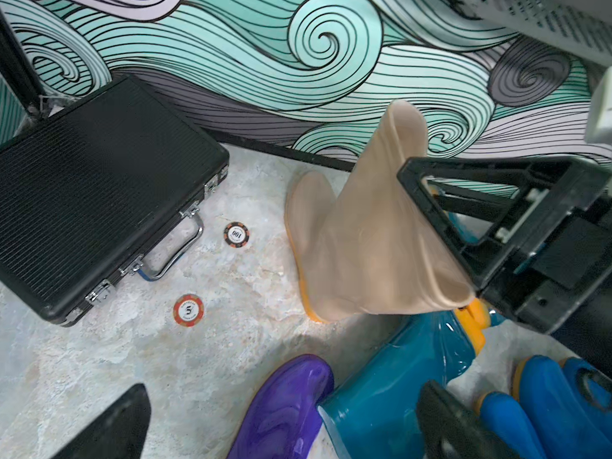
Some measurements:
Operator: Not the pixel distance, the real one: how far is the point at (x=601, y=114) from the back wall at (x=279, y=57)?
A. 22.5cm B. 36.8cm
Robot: B.
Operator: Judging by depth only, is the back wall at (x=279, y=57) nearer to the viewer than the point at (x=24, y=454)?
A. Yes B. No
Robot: B.
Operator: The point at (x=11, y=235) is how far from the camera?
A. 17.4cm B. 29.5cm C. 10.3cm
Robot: B.
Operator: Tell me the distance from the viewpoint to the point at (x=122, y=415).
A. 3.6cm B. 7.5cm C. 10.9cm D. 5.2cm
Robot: B.
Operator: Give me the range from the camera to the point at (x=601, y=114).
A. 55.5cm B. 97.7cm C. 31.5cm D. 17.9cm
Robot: D.
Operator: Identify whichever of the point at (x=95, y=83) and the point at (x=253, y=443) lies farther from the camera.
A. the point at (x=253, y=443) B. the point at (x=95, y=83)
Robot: B.
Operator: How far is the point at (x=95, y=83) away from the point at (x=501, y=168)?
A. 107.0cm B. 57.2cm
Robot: B.
